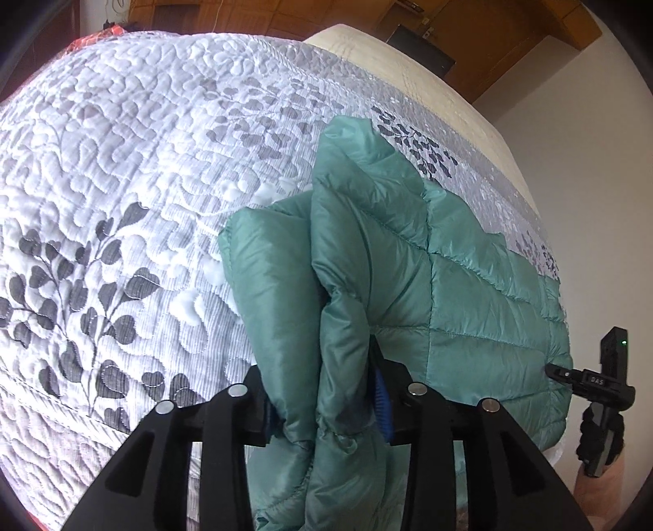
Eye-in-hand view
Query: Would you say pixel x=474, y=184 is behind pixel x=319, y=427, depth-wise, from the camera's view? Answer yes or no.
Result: Yes
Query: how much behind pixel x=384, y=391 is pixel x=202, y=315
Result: 2.5in
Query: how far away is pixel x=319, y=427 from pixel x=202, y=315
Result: 4.0in
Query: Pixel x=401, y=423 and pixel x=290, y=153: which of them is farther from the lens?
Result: Pixel x=290, y=153
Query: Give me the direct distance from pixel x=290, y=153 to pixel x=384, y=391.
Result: 8.8in
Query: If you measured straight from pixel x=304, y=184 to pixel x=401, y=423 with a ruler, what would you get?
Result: 8.0in
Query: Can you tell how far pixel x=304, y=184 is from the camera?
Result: 8.4in
